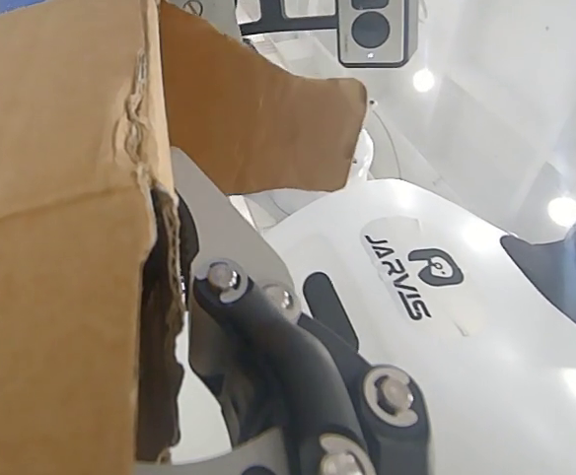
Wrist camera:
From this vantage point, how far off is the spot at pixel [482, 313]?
Around 0.344 m
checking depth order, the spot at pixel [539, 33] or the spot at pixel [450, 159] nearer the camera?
The spot at pixel [539, 33]
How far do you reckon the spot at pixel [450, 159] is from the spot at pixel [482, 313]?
Around 5.564 m
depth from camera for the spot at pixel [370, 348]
Around 0.336 m
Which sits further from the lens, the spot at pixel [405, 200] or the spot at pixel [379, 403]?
The spot at pixel [405, 200]
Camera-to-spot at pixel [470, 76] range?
Around 5.058 m
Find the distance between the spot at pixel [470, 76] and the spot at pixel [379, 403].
Around 5.544 m
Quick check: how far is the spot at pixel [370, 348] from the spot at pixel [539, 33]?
Around 4.927 m
